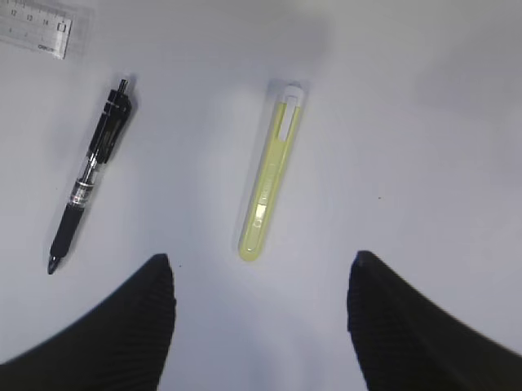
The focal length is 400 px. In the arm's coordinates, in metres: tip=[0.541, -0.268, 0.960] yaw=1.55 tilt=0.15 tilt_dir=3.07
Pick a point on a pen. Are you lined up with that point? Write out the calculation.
Pen: pixel (118, 107)
Going straight down, the gripper lands at: (252, 150)
Error right in the picture ≈ -0.088 m
Error up in the picture ≈ 0.029 m
Picture right, in the arm's axes = (cos(yaw), sin(yaw)) = (cos(1.55), sin(1.55)) = (0.021, 1.000)
Picture up, in the arm's axes = (-sin(yaw), cos(yaw)) = (-1.000, 0.021)
Move = error right · picture right + error up · picture up = -0.088 · (0.021, 1.000) + 0.029 · (-1.000, 0.021) = (-0.031, -0.087) m
New position = tip + move = (0.541, -0.268) + (-0.031, -0.087) = (0.510, -0.355) m
Distance to move = √((-0.031)² + (-0.087)²) = 0.092 m
Lined up (within 0.02 m)? 0.092 ≥ 0.02, so no
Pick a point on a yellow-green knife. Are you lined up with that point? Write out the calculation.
Yellow-green knife: pixel (287, 114)
Going straight down, the gripper lands at: (252, 150)
Error right in the picture ≈ 0.023 m
Error up in the picture ≈ 0.026 m
Picture right, in the arm's axes = (cos(yaw), sin(yaw)) = (cos(1.55), sin(1.55)) = (0.021, 1.000)
Picture up, in the arm's axes = (-sin(yaw), cos(yaw)) = (-1.000, 0.021)
Move = error right · picture right + error up · picture up = 0.023 · (0.021, 1.000) + 0.026 · (-1.000, 0.021) = (-0.026, 0.024) m
New position = tip + move = (0.541, -0.268) + (-0.026, 0.024) = (0.515, -0.244) m
Distance to move = √((-0.026)² + 0.024²) = 0.035 m
Lined up (within 0.02 m)? 0.035 ≥ 0.02, so no
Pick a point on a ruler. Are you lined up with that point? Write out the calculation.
Ruler: pixel (35, 26)
Going straight down, the gripper lands at: (252, 150)
Error right in the picture ≈ -0.137 m
Error up in the picture ≈ 0.079 m
Picture right, in the arm's axes = (cos(yaw), sin(yaw)) = (cos(1.55), sin(1.55)) = (0.021, 1.000)
Picture up, in the arm's axes = (-sin(yaw), cos(yaw)) = (-1.000, 0.021)
Move = error right · picture right + error up · picture up = -0.137 · (0.021, 1.000) + 0.079 · (-1.000, 0.021) = (-0.082, -0.135) m
New position = tip + move = (0.541, -0.268) + (-0.082, -0.135) = (0.459, -0.403) m
Distance to move = √((-0.082)² + (-0.135)²) = 0.158 m
Lined up (within 0.02 m)? 0.158 ≥ 0.02, so no
